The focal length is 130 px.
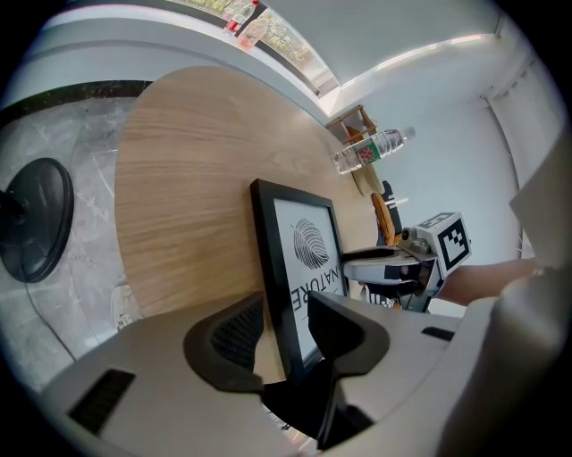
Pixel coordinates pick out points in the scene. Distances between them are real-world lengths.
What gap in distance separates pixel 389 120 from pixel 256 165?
2.226 m

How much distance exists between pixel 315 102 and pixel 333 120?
362 mm

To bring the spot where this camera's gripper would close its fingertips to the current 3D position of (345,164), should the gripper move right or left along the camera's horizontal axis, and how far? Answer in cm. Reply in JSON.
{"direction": "right", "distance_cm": 15.0}

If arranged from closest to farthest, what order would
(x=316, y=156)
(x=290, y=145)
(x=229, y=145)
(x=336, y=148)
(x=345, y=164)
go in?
(x=229, y=145), (x=290, y=145), (x=316, y=156), (x=345, y=164), (x=336, y=148)

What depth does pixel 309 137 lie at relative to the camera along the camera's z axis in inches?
10.80

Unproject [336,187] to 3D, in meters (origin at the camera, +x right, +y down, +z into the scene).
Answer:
(0.120, -0.093, 0.312)

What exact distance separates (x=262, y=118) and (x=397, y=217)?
2541 mm

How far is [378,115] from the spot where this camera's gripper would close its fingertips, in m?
2.036

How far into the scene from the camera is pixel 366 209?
604 millimetres

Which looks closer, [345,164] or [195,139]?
[195,139]

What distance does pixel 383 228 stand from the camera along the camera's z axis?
1541mm

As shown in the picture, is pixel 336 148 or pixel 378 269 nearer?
pixel 378 269

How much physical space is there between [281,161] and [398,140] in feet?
1.062

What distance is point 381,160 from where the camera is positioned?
1.847 metres

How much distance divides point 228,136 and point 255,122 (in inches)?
2.36

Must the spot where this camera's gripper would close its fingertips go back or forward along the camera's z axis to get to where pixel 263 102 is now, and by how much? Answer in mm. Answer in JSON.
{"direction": "forward", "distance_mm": 70}

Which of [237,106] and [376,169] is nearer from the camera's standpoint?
[237,106]

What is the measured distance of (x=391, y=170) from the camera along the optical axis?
179.6 cm

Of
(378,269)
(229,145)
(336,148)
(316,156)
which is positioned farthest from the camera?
(336,148)

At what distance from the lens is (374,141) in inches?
10.74

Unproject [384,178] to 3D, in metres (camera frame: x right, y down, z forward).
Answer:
(1.628, -0.803, 1.910)

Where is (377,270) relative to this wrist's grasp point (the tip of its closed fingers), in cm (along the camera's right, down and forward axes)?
(10.5, 0.3, 3.6)

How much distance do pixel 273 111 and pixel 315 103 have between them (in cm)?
109.2

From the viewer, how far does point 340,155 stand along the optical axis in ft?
1.087

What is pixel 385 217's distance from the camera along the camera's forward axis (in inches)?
58.69

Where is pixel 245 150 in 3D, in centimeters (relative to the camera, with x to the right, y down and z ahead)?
(-4.4, -8.0, 12.9)

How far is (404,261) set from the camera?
0.422ft
